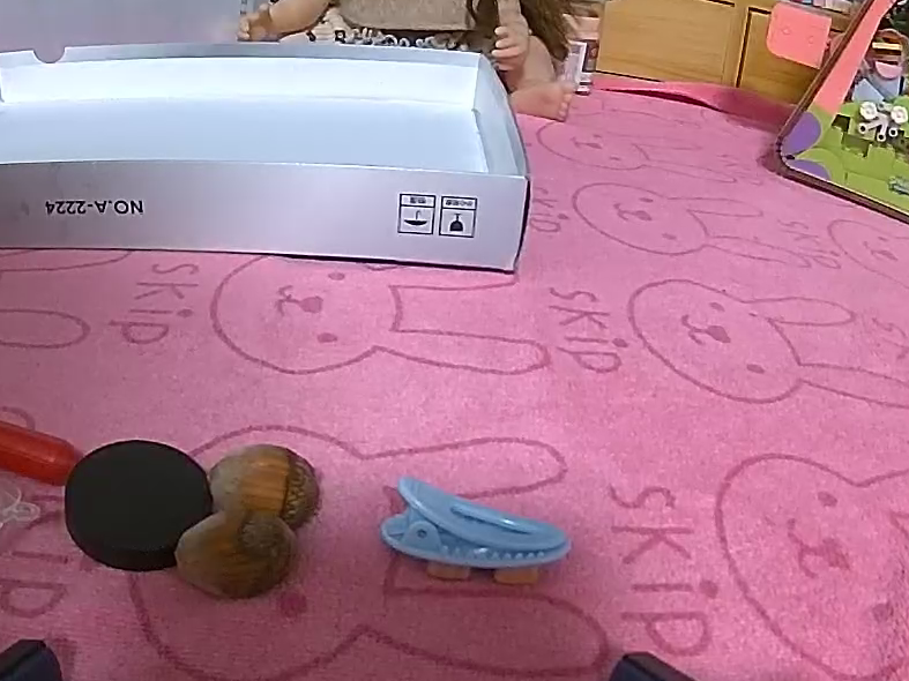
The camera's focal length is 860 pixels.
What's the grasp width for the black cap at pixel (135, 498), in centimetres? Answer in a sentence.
From the image, the width of the black cap at pixel (135, 498) is estimated at 3.2 cm.

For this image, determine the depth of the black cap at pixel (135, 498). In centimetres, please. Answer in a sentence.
The camera is separated from the black cap at pixel (135, 498) by 18.3 cm.

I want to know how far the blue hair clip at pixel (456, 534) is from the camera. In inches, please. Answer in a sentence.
The estimated depth of the blue hair clip at pixel (456, 534) from the camera is 6.8 in.

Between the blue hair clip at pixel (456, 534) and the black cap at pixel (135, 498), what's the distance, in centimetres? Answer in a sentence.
As the crow flies, the blue hair clip at pixel (456, 534) to the black cap at pixel (135, 498) is 6.9 cm.

